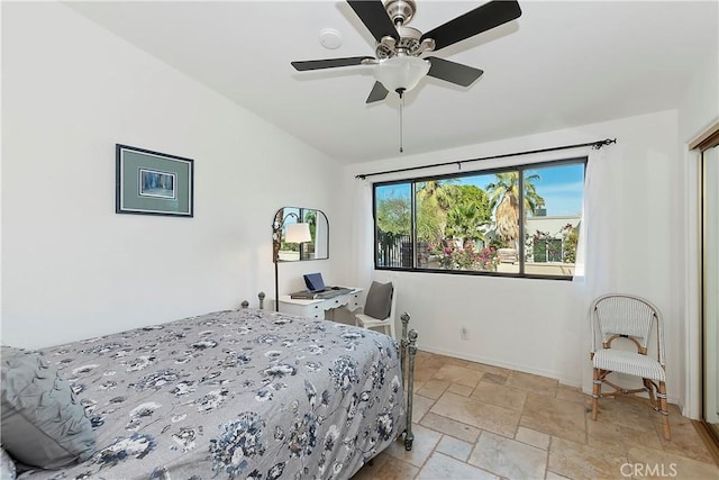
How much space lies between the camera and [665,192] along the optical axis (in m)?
2.50

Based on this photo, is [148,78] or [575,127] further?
[575,127]

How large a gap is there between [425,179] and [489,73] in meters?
1.58

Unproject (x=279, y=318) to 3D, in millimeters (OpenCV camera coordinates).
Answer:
(-615, 602, 2467)

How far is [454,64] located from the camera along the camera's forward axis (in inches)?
61.1

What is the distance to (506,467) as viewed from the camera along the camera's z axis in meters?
1.83

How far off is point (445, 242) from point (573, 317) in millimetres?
1389

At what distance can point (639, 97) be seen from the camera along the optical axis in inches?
91.7

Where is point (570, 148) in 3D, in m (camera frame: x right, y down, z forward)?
(1.83, -0.79, 2.80)

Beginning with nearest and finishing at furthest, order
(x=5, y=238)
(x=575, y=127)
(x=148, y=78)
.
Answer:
(x=5, y=238), (x=148, y=78), (x=575, y=127)

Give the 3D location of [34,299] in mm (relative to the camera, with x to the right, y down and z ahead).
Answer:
(-1855, 340, 1837)

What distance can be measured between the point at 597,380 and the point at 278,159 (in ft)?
11.0

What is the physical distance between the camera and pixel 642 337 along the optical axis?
2.52m

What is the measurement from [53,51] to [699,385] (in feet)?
15.4

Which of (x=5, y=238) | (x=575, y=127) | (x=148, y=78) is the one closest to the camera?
(x=5, y=238)

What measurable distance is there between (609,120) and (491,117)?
0.95 metres

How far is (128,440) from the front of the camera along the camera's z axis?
0.99 m

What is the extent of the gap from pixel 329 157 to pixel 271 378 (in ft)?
10.2

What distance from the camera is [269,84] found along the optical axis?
2.62 metres

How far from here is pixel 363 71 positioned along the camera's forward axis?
7.48ft

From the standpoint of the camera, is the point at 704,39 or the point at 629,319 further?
the point at 629,319

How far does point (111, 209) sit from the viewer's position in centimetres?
217

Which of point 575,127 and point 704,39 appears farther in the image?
point 575,127
